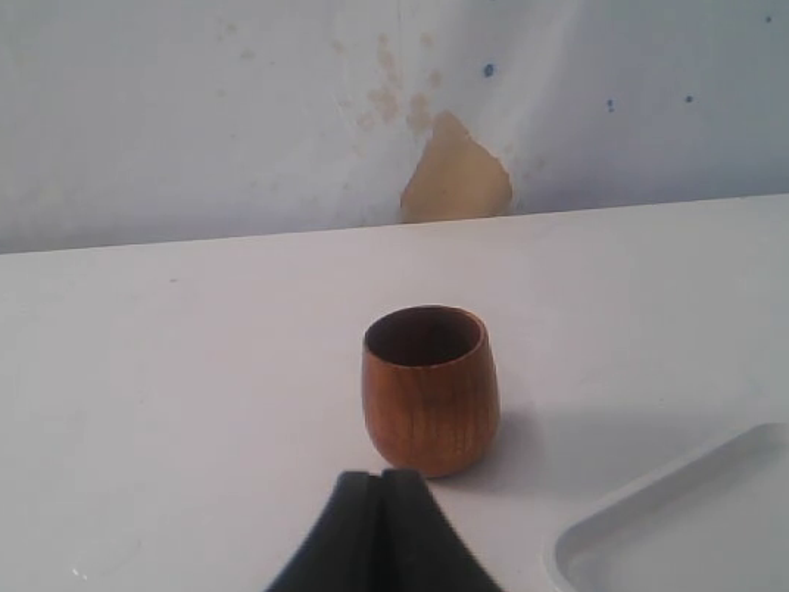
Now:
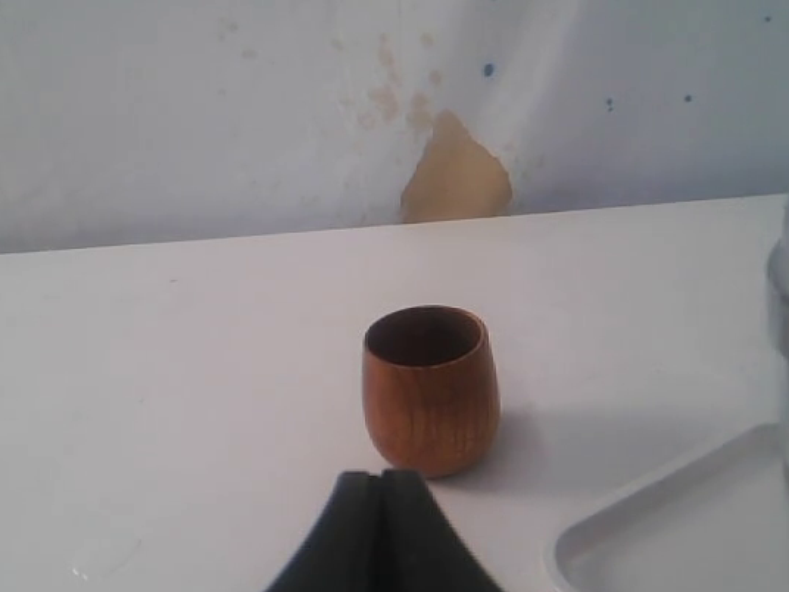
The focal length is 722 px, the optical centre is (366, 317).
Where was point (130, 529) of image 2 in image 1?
[129, 529]
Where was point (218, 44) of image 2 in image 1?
[218, 45]
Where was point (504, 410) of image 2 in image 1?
[503, 410]
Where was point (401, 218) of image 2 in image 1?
[400, 219]
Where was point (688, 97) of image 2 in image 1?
[688, 98]
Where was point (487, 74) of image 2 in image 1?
[487, 75]
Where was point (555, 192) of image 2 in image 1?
[555, 193]
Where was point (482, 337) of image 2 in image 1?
[481, 338]
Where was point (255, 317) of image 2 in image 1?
[254, 317]
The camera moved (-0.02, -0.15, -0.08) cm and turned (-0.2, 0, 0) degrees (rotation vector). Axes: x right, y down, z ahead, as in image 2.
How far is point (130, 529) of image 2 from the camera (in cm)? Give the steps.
Match in image 1: (129, 529)
Lens distortion: small
Corrected for the turn = (129, 529) rotated by (0.2, 0, 0) degrees = (129, 526)
Parallax in y = 526 - 529 = -3 px, too small to triangulate
Depth by eye ≈ 39.5 cm
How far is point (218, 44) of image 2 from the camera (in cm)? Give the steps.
Match in image 1: (218, 45)
Lens distortion: small
Corrected for the turn = (218, 45) rotated by (0.2, 0, 0) degrees = (218, 42)
Parallax in y = 42 - 44 = -2 px, too small to triangulate
Depth by eye ≈ 66.2 cm
